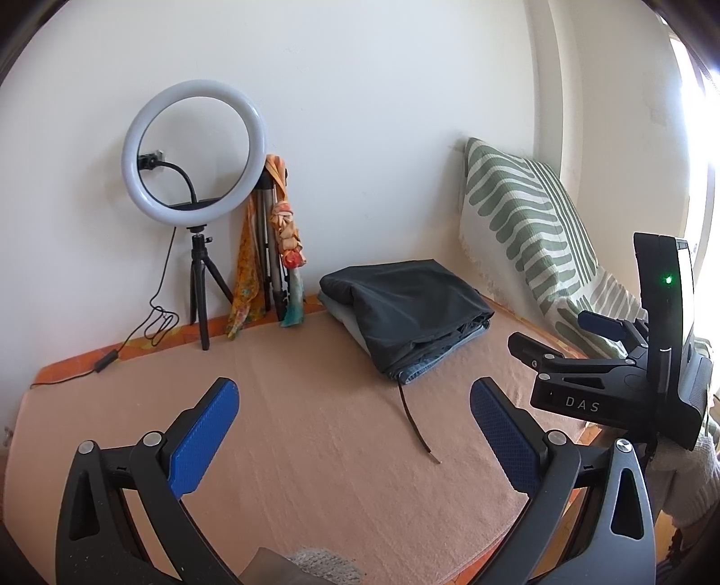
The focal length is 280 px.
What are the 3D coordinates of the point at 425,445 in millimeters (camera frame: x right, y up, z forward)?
(88, -184, 304)

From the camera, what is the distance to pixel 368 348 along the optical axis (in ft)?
1.33

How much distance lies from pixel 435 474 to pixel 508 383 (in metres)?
0.22

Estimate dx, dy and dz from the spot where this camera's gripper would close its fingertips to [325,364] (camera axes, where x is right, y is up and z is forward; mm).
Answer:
(-49, -74, 315)

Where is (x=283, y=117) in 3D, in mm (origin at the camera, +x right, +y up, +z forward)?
(-142, 358, 450)

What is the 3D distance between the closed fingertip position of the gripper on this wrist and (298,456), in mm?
234

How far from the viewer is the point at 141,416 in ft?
0.99

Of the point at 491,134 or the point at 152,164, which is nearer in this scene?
the point at 152,164

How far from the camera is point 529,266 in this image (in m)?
0.60

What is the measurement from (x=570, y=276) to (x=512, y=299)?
27.4 cm

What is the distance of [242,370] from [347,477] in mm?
248

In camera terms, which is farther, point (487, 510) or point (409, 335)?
point (409, 335)

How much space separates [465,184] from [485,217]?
15.5 centimetres

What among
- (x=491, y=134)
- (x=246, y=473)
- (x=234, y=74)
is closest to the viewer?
(x=246, y=473)

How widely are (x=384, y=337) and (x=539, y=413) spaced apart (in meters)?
0.28

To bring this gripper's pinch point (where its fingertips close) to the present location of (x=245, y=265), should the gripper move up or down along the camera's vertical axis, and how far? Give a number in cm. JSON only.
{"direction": "up", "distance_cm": 10.2}

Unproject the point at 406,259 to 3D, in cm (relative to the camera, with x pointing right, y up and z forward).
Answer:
(14.3, 10.8, 76.3)

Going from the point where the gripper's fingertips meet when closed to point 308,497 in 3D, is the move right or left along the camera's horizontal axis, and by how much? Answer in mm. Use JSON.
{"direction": "left", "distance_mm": 51}

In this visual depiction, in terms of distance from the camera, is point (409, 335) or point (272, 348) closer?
point (409, 335)

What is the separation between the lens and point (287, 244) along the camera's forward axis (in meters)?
0.47

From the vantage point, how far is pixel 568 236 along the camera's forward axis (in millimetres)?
728

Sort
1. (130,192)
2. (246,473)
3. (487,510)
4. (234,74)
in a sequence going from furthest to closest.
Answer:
(234,74) > (130,192) > (246,473) > (487,510)

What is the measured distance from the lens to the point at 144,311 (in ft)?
1.51

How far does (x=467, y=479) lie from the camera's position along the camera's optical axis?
0.26 m

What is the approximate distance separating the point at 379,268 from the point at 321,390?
306 mm

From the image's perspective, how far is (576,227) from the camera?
765 millimetres

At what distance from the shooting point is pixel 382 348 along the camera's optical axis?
1.281 feet
